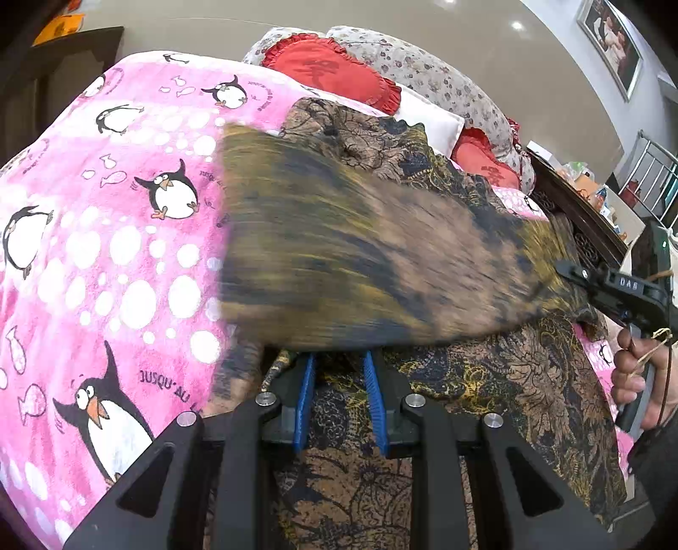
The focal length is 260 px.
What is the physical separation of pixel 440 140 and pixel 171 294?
0.879 meters

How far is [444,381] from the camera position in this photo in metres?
0.125

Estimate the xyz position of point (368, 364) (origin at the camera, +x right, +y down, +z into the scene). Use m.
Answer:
(0.012, 0.033, 0.104)

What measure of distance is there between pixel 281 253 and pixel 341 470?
91 millimetres

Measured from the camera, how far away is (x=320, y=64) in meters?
0.553

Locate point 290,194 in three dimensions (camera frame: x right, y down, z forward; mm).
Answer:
(-25, -46, 127)

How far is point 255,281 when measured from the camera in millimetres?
98

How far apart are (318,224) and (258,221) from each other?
0.028 meters

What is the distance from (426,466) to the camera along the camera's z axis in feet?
0.166

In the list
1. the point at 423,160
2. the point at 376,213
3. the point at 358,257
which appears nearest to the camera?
the point at 358,257

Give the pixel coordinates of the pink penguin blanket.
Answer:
(106, 254)

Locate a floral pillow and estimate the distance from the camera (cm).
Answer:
(432, 76), 67.7 cm

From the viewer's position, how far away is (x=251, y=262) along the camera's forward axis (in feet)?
0.329

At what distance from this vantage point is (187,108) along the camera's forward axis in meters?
0.165

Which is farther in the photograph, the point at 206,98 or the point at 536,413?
the point at 206,98

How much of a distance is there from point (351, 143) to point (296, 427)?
246 mm

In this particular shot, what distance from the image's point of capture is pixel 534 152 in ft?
3.462

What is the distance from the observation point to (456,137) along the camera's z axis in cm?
75.3

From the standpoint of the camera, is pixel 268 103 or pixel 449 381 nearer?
pixel 449 381
